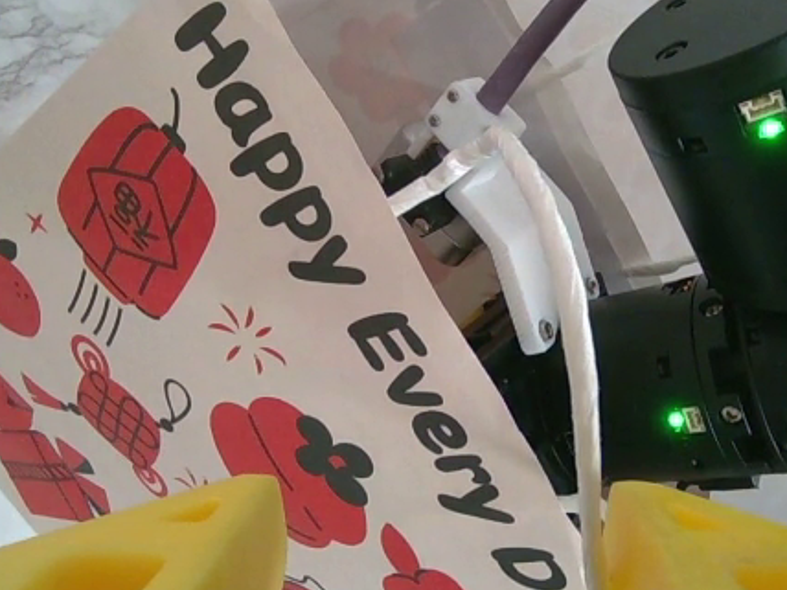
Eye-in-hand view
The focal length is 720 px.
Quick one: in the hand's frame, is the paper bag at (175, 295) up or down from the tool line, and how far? 2.0 centimetres down
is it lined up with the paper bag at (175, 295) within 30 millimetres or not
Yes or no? no
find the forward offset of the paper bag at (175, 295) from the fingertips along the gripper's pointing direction roughly 9.2 centimetres
